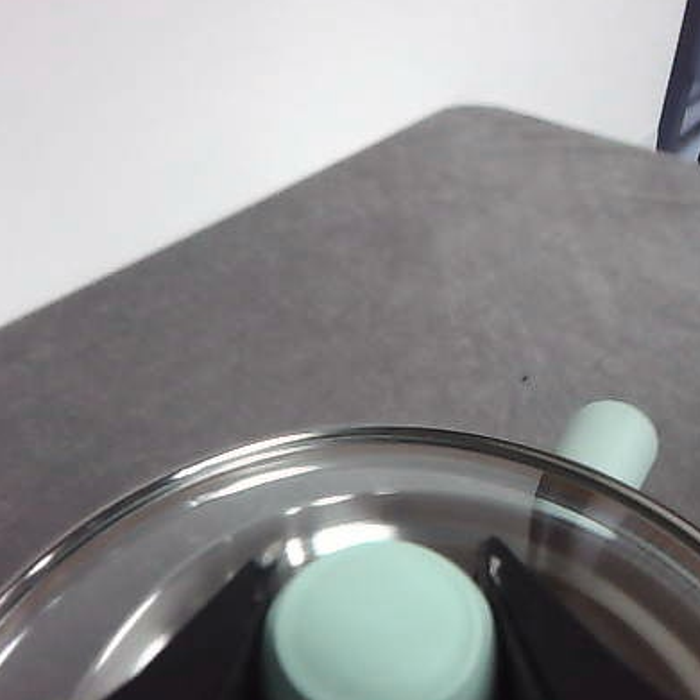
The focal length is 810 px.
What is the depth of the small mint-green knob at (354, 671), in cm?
9.5
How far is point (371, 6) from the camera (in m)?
0.678
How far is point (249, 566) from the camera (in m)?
0.113
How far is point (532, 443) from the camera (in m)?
0.450
